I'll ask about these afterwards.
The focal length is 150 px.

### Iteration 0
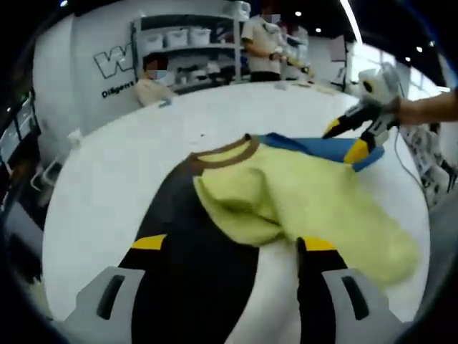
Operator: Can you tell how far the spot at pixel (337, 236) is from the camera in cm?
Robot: 12.8
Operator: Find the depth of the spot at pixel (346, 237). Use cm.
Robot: 12.3
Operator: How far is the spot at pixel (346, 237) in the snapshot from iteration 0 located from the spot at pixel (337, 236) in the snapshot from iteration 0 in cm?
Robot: 1.3

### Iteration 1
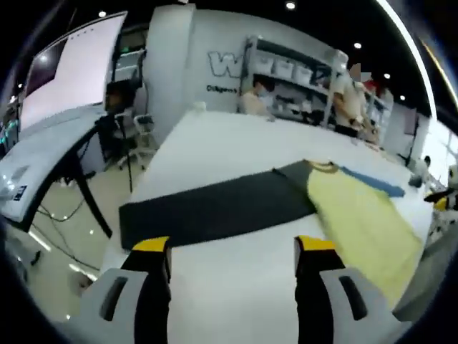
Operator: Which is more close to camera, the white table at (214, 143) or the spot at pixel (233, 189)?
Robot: spot at pixel (233, 189)
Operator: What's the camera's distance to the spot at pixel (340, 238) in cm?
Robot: 18.4

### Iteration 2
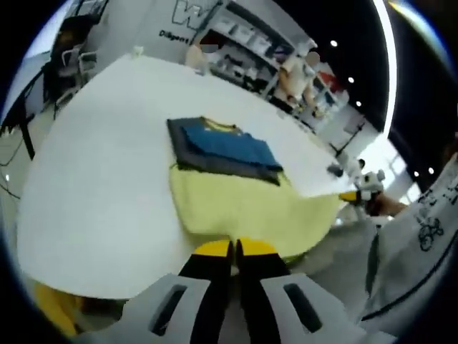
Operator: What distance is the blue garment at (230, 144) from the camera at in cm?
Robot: 40.2
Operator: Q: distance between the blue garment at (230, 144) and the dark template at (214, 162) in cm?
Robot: 10.2
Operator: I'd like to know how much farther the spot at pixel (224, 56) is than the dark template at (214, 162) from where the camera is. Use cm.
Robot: 192.9
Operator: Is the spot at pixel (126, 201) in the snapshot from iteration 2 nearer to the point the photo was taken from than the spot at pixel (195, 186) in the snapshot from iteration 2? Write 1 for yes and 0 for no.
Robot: 1

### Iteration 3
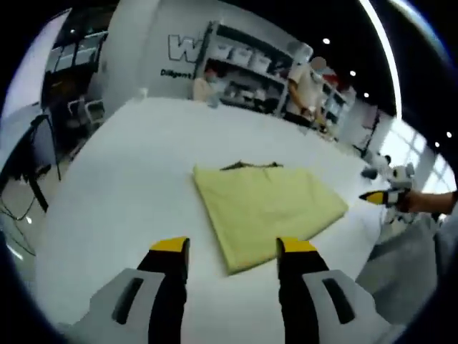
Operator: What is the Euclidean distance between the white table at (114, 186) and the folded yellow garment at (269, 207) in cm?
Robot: 17.8
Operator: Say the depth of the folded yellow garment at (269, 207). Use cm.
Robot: 17.9
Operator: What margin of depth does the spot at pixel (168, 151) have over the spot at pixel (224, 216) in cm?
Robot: 3.2
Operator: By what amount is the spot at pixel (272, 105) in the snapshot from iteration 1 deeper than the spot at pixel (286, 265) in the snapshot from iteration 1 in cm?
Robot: 223.1
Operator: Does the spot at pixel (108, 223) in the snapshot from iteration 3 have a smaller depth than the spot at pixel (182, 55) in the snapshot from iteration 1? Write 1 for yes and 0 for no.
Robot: 1
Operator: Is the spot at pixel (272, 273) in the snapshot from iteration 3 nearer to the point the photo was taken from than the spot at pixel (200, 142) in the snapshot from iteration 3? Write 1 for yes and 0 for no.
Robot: 1
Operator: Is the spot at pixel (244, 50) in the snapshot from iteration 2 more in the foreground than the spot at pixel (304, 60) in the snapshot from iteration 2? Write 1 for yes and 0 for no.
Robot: 0
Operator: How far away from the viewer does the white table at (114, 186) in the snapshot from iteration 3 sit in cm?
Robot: 12.2
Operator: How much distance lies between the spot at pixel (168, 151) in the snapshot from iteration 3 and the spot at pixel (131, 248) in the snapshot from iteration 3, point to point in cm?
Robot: 12.7
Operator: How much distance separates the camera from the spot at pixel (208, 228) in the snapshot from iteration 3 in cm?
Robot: 13.7
